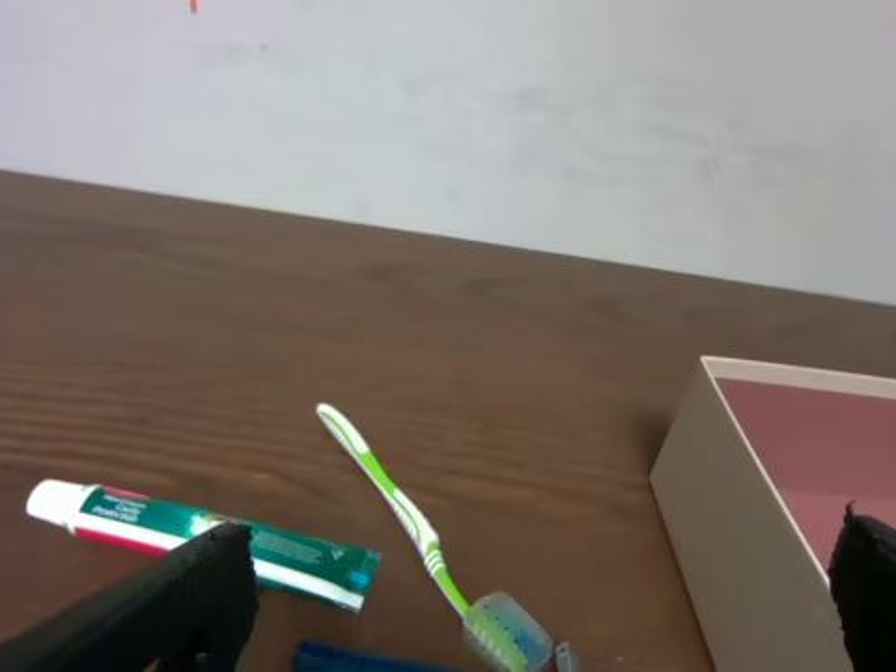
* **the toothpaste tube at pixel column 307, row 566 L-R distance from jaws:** left 96 mm
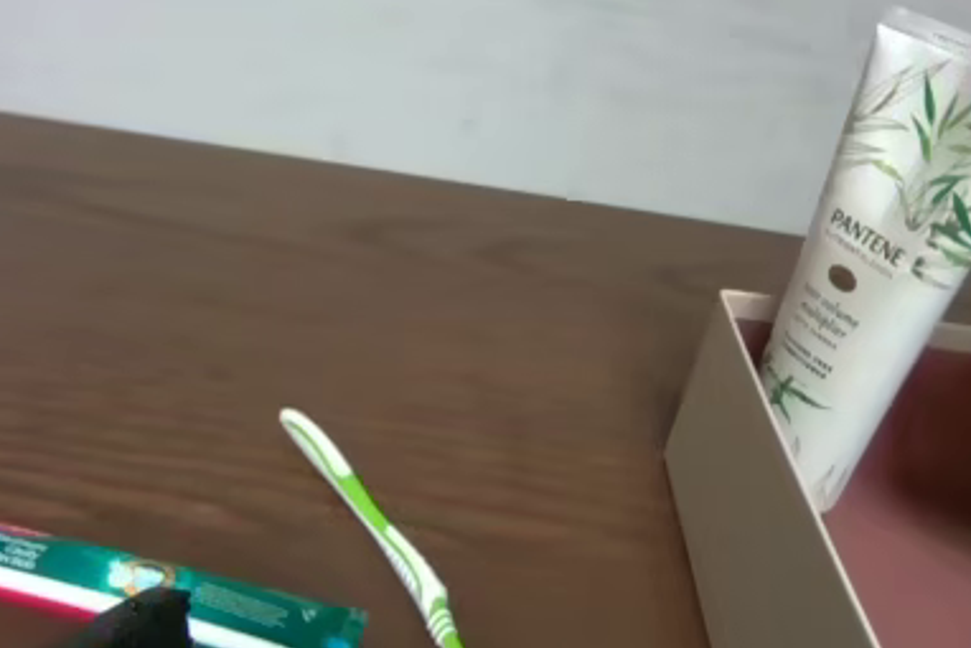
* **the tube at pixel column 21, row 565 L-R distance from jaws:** left 169 mm
